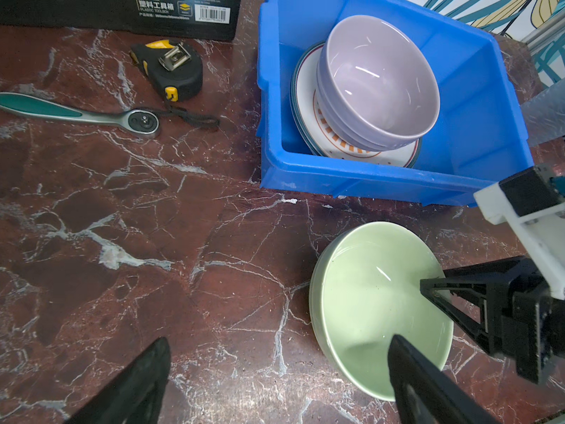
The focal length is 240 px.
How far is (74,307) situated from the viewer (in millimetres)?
214

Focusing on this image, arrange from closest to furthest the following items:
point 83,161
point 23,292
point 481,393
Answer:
point 23,292 < point 83,161 < point 481,393

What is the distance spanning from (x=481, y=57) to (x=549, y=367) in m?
0.403

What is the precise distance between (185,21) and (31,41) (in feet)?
0.544

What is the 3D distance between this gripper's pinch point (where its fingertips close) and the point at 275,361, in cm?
19.0

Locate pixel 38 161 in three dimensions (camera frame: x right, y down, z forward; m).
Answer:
(-0.243, -0.047, 0.232)

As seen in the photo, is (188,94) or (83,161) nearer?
(83,161)

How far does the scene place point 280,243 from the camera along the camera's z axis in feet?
0.949

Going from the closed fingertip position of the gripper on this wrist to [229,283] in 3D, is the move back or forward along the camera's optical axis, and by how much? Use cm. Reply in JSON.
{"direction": "forward", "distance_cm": 16.6}

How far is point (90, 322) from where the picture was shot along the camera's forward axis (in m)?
0.215

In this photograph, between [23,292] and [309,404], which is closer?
[23,292]

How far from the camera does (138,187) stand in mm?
255

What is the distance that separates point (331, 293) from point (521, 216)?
18.3cm

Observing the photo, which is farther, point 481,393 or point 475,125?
point 475,125

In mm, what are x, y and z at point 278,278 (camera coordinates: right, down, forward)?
(-5, 73, 278)

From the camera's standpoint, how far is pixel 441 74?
42.2 centimetres

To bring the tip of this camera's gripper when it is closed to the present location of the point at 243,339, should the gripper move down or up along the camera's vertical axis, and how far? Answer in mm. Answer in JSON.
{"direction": "down", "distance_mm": 76}

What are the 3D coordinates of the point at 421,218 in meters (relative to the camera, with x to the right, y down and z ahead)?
(0.213, 0.009, 0.367)

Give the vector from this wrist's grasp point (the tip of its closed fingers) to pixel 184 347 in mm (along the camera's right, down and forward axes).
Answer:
(-94, 75, 139)

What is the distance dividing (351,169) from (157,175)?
0.684ft

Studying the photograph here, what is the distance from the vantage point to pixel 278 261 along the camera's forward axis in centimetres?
28.3

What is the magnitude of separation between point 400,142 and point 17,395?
16.15 inches

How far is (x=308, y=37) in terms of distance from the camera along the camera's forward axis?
34.6cm

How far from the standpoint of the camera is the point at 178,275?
247 millimetres

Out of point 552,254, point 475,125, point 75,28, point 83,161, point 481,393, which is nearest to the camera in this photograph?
point 552,254

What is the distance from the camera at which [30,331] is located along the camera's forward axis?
7.92 inches

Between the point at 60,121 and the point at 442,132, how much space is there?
54.5 cm
